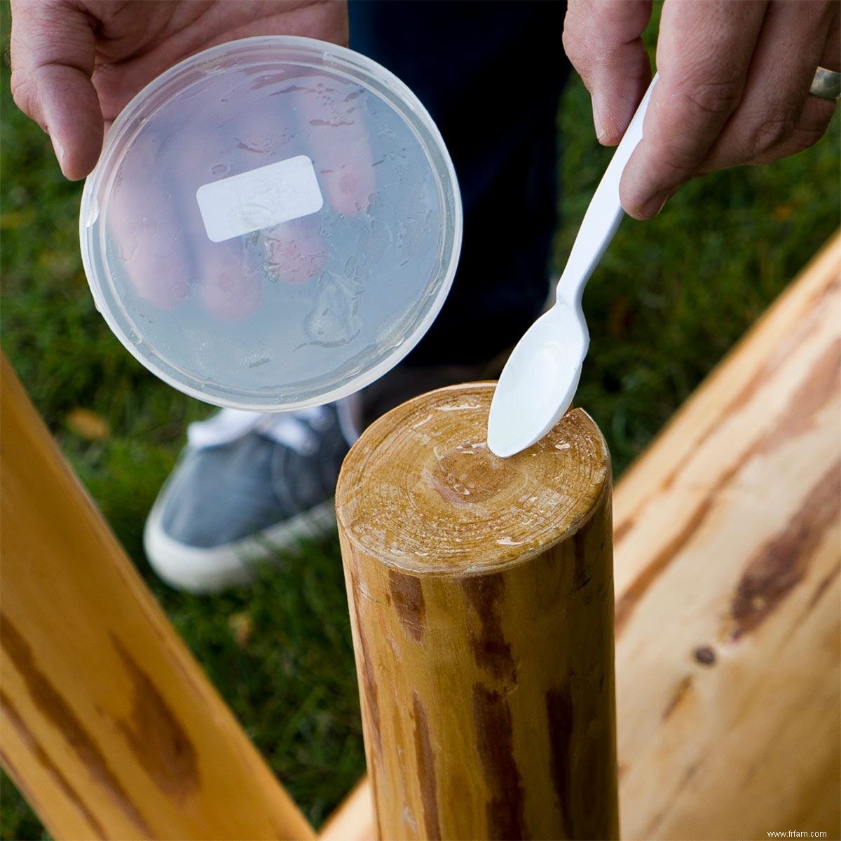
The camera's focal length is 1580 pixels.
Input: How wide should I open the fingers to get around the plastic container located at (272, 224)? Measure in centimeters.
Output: The real-world width of the plastic container located at (272, 224) is close to 11.9 cm.
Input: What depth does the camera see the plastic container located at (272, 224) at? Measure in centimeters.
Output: Seen from the camera, the plastic container located at (272, 224) lies at a depth of 50.7 cm.
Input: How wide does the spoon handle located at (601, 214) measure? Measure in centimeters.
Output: A gripper closing on the spoon handle located at (601, 214) needs an opening of about 1.0 cm.
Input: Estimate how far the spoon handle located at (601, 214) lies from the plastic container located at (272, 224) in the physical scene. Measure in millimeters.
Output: The distance separating the plastic container located at (272, 224) and the spoon handle located at (601, 214) is roughly 111 mm.
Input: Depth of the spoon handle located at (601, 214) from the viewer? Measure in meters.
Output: The range from the camera to the spoon handle located at (601, 214) is 0.460 m.
